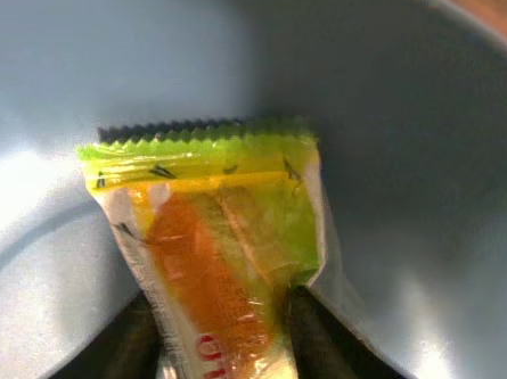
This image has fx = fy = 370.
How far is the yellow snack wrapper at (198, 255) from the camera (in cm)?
8.5
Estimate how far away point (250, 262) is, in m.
0.083
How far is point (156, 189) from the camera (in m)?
0.082
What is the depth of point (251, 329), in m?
0.083
